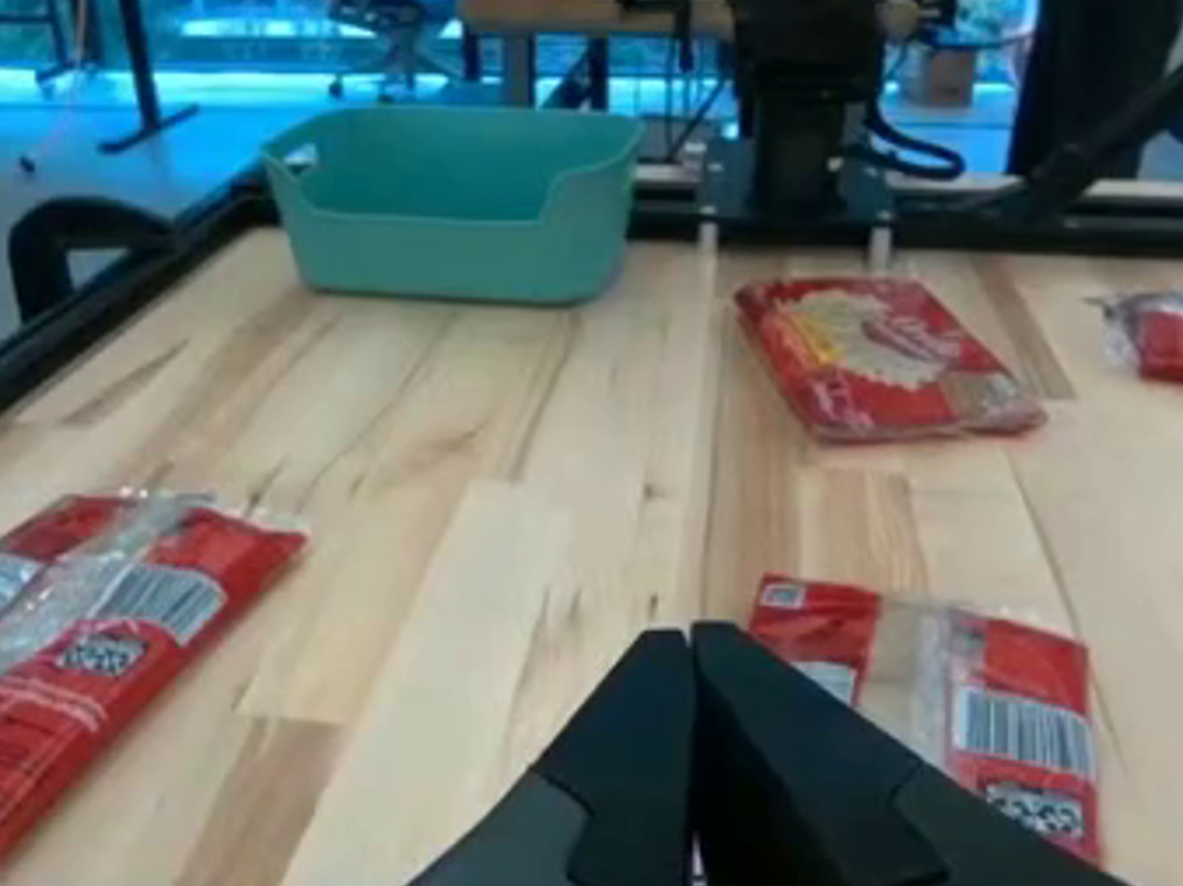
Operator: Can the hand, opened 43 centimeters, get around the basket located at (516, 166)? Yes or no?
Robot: yes
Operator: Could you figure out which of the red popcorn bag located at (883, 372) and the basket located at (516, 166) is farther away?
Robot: basket
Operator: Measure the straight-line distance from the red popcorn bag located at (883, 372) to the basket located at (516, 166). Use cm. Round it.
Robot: 30
